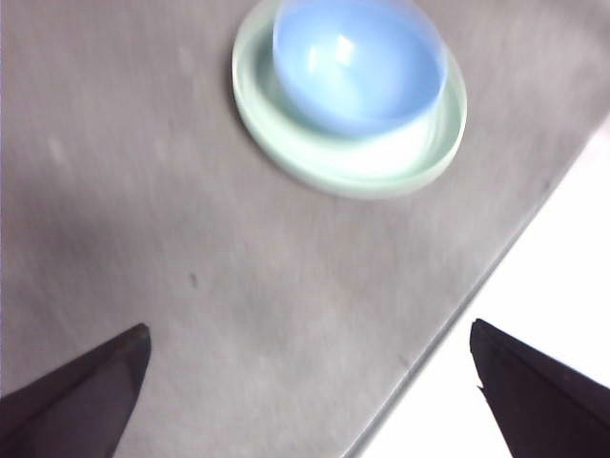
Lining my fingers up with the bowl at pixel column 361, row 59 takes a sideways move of 4.2 centimetres right.
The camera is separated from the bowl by 38.0 centimetres.
